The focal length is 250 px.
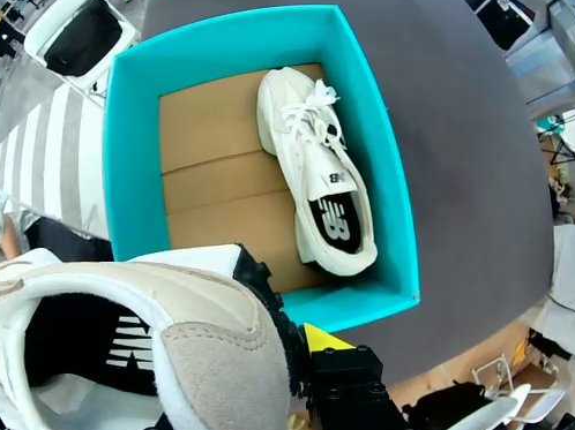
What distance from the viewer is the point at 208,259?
0.112 metres

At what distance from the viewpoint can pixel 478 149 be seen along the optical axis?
373mm

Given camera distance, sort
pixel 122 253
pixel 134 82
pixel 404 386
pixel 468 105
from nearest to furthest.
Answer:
pixel 122 253
pixel 134 82
pixel 468 105
pixel 404 386

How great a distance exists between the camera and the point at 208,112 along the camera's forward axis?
0.346 m

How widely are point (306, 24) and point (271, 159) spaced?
20.8 cm

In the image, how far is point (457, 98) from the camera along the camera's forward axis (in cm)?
37.6

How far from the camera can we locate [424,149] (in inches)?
14.39

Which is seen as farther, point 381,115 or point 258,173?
point 258,173

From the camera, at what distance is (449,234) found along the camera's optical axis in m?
0.361

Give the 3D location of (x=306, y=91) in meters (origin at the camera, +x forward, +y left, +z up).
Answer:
(0.280, -0.024, 0.156)

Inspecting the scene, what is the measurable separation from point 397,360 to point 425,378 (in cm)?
126.9

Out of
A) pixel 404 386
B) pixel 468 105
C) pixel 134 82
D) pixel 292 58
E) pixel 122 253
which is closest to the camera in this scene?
pixel 122 253

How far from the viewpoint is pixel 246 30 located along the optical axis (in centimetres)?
25.2

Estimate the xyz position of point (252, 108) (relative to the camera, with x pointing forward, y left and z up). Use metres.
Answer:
(0.350, 0.053, 0.164)

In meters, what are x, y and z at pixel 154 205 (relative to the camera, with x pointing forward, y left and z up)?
(0.303, 0.184, 0.015)

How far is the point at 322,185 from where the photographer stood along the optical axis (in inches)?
9.51

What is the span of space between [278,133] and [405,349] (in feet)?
1.334

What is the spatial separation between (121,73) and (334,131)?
28.9cm

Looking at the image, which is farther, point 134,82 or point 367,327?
point 367,327

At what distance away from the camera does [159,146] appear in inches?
13.37

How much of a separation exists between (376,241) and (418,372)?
309mm

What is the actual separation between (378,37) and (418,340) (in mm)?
589

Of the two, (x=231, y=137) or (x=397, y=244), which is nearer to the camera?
(x=397, y=244)
